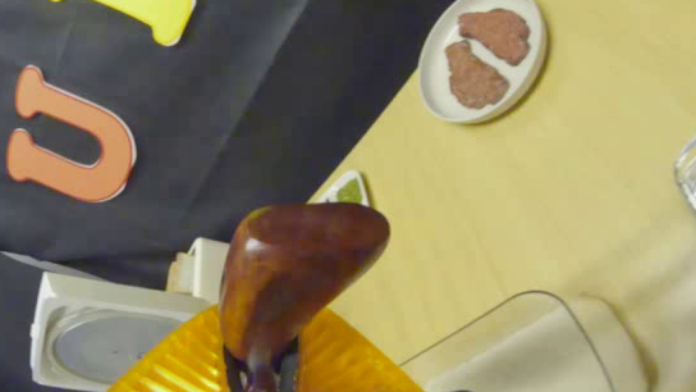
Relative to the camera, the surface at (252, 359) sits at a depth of 106 mm.
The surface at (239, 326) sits 99 mm from the camera.
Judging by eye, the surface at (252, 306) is 91 mm from the camera.
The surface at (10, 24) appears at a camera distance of 520 mm.
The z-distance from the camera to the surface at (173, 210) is 867 mm.
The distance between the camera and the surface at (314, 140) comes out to 794 mm.
